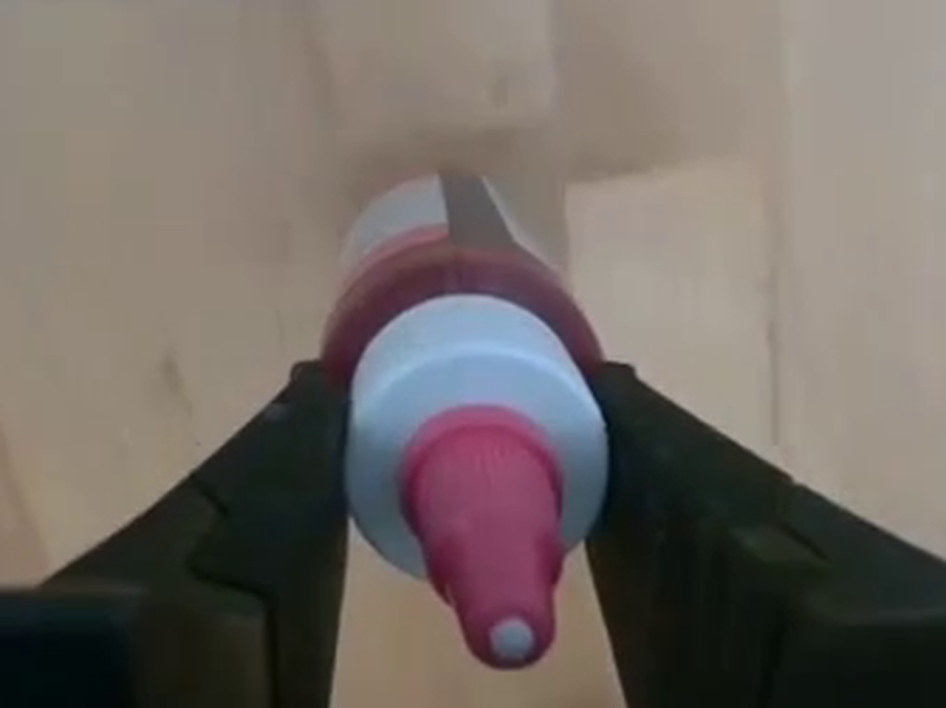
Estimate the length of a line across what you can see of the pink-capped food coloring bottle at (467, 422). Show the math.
Real size ≈ 2.4 cm
Edge pixels: (349, 442), (594, 401)
Size in pixels = √((594 - 349)² + (442 - 401)²) = 248 px
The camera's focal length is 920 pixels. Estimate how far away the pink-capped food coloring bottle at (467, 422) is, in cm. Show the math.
Distance from the camera = focal length × real size / size in pixels = 920 × 2.4 / 248 = 8.9 cm
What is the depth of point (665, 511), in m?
0.08
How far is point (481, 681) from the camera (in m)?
0.25
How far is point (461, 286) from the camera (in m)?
0.11
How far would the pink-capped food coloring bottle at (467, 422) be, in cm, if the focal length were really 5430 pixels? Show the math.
Distance from the camera = focal length × real size / size in pixels = 5430 × 2.4 / 248 = 52.5 cm
